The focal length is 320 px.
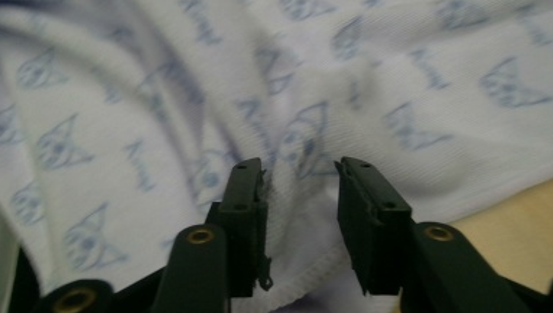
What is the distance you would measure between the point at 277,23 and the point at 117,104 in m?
0.102

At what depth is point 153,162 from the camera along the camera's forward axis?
166 millimetres

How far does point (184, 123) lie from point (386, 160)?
10.3cm

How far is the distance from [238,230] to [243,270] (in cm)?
1.0

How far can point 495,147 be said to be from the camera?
0.153 m

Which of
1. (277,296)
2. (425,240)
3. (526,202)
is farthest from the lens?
(526,202)

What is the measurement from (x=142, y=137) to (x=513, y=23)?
216 millimetres

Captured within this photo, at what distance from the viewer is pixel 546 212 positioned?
145 mm

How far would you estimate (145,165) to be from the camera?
0.544 feet

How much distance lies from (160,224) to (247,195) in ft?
0.280

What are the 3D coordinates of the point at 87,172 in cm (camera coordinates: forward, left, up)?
(16.8, 10.2, -0.9)

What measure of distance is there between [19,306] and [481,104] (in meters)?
0.287

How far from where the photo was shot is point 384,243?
0.076 metres

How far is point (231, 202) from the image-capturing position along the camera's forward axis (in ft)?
0.260

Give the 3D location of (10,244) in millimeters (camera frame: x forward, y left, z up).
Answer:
(188, 161, -54)

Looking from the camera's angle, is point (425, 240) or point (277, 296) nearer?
point (425, 240)

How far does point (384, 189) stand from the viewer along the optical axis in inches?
3.33

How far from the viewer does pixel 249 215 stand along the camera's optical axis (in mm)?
75

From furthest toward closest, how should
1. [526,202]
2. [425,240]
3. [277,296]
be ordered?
[526,202] → [277,296] → [425,240]

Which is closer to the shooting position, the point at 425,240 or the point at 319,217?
the point at 425,240

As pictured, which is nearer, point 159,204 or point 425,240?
point 425,240

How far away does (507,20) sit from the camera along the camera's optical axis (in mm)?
177

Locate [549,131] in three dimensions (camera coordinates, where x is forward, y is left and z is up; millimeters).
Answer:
(156, -136, 12)
